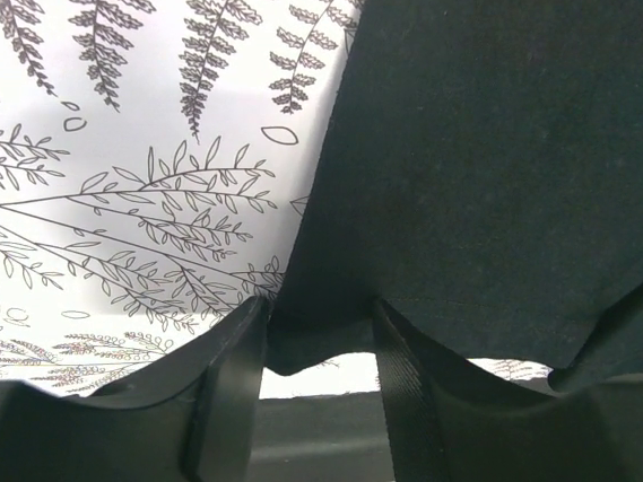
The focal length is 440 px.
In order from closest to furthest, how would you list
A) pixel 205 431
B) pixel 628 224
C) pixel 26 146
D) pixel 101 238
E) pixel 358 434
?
pixel 205 431 → pixel 26 146 → pixel 101 238 → pixel 628 224 → pixel 358 434

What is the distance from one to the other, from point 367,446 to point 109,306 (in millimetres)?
169

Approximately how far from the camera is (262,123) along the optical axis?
0.346 feet

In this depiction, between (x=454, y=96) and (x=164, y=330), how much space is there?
11.7cm

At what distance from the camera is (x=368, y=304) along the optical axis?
0.15 metres

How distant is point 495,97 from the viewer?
108 millimetres

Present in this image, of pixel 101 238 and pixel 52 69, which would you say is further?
pixel 101 238

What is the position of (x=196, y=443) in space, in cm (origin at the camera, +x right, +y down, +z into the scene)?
(-2.1, 3.4, 7.2)

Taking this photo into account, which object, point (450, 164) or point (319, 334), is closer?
point (450, 164)

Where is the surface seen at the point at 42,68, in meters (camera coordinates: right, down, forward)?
(-0.057, -0.035, 0.090)

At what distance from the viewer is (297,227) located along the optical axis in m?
0.13

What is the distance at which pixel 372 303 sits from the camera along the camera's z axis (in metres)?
0.15

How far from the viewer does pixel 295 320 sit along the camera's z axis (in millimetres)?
150

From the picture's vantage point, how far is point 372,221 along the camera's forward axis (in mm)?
128

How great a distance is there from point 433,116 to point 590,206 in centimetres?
6.5

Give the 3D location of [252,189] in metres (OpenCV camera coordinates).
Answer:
(-0.018, -0.014, 0.117)

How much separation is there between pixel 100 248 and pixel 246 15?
7.5cm

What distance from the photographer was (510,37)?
9.8 centimetres

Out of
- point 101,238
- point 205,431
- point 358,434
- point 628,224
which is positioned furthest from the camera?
point 358,434

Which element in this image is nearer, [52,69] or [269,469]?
[52,69]

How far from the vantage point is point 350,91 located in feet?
0.33

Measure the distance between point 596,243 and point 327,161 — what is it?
0.10 metres

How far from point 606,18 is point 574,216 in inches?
2.33
